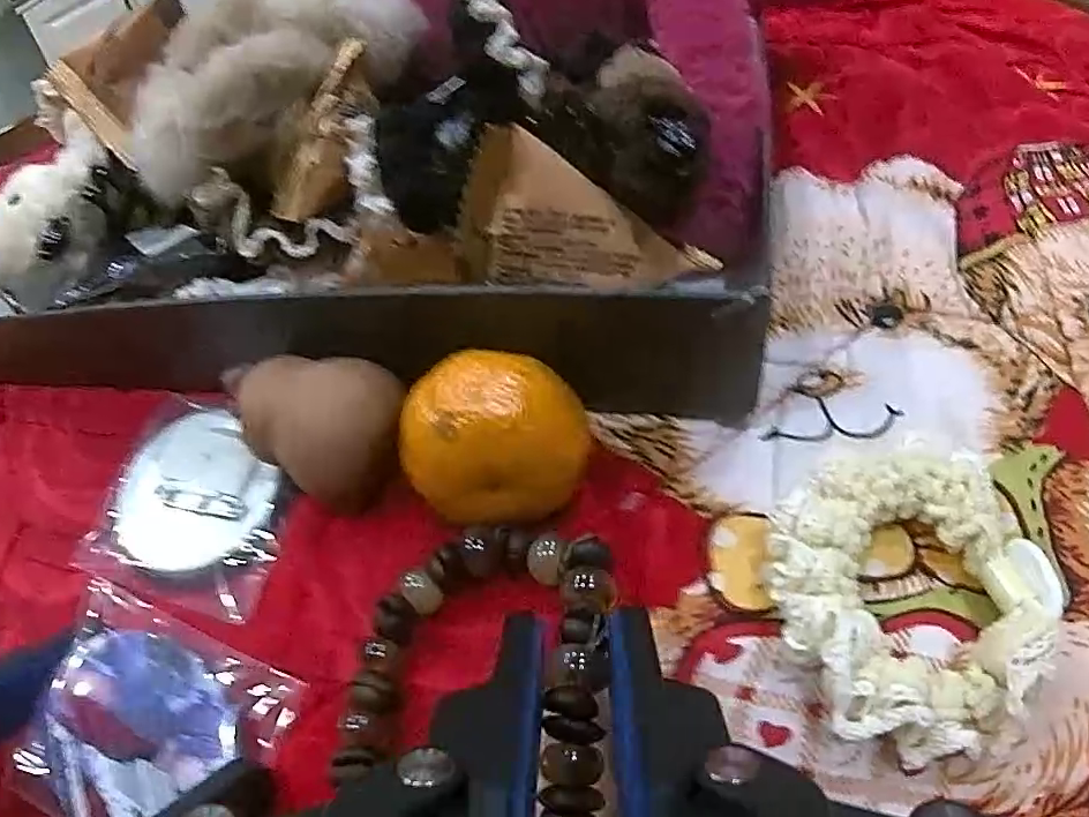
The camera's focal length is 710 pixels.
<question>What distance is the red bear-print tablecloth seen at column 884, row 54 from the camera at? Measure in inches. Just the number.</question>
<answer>9.8</answer>
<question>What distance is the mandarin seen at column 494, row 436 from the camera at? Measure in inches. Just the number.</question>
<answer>5.4</answer>
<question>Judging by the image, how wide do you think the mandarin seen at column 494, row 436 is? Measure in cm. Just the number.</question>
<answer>4.1</answer>
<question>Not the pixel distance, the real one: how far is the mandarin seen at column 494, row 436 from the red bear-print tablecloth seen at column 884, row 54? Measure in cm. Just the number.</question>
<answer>24.7</answer>
